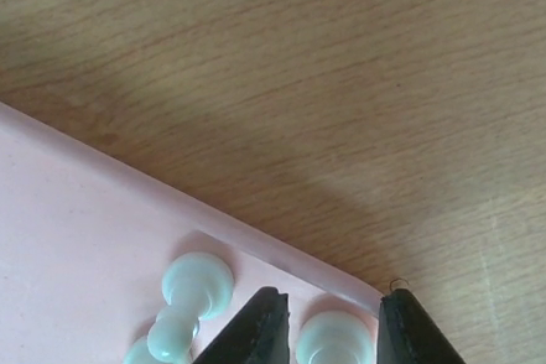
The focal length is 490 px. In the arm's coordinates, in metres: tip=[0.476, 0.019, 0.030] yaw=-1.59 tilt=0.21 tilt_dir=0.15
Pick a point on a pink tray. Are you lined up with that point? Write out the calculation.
Pink tray: at (57, 238)
Where the gripper would land: (339, 289)
Gap right in the picture ≈ -0.063 m
Gap up in the picture ≈ 0.009 m
Picture right, in the arm's axes = (cos(yaw), sin(yaw)) = (cos(-1.59), sin(-1.59)) = (-0.019, -1.000)
Picture up, in the arm's axes = (-sin(yaw), cos(yaw)) = (1.000, -0.019)
Move = gap right · picture right + gap up · picture up = -0.063 · (-0.019, -1.000) + 0.009 · (1.000, -0.019) = (0.010, 0.063) m
Goal = tip + move = (0.476, 0.019) + (0.010, 0.063) = (0.486, 0.082) m
Length of the move = √(0.010² + 0.063²) = 0.064 m
Lined up (within 0.02 m)? 0.064 ≥ 0.02, so no
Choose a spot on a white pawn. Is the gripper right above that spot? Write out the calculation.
White pawn: at (336, 343)
Where the gripper would land: (339, 289)
Gap right in the picture ≈ 0.000 m
Gap up in the picture ≈ -0.007 m
Picture right, in the arm's axes = (cos(yaw), sin(yaw)) = (cos(-1.59), sin(-1.59)) = (-0.019, -1.000)
Picture up, in the arm's axes = (-sin(yaw), cos(yaw)) = (1.000, -0.019)
Move = gap right · picture right + gap up · picture up = 0.000 · (-0.019, -1.000) + (-0.007) · (1.000, -0.019) = (-0.007, 0.000) m
Goal = tip + move = (0.476, 0.019) + (-0.007, 0.000) = (0.469, 0.019) m
Length of the move = √((-0.007)² + 0.000²) = 0.007 m
Lined up (within 0.02 m)? 0.007 < 0.02, so yes
